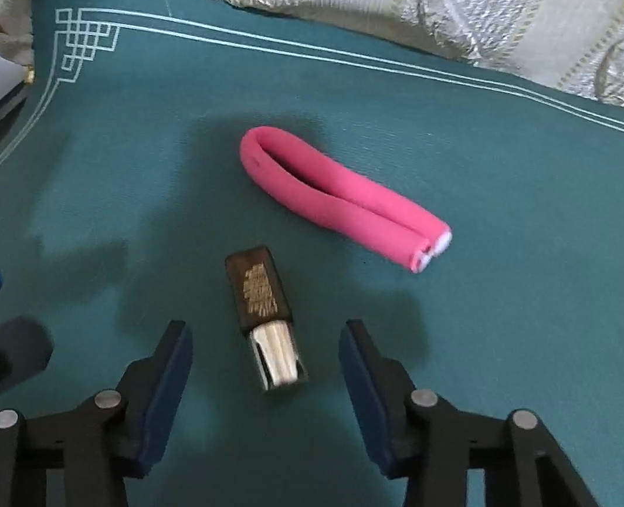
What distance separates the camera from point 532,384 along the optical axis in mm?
123

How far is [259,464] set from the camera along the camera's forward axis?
114 mm

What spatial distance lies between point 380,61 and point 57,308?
29.5 cm

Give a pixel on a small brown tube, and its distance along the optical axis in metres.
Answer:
(257, 297), 0.133 metres

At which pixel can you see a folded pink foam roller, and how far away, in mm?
[342, 195], 166 mm

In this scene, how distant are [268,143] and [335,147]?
45mm

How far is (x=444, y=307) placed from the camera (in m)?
0.146

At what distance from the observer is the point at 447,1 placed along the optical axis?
7.52 inches

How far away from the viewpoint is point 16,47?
9.09 inches

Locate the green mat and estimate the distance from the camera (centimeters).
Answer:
[507, 365], 12.9 centimeters

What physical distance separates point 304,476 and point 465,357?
3.03 inches

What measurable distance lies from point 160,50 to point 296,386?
0.310 m

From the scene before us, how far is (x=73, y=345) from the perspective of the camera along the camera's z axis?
140mm

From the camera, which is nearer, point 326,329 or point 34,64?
point 326,329

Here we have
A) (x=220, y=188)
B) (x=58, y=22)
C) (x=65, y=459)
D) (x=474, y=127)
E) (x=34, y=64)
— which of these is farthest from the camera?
(x=34, y=64)

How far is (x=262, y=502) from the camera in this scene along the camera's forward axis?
0.106 m

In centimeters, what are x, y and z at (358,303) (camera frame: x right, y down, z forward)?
(2.0, 2.1, 15.0)

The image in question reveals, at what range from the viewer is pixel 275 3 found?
25.3cm

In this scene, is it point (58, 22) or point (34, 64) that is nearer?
point (58, 22)

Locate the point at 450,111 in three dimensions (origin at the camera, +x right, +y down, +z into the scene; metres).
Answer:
(0.099, -0.096, 0.225)
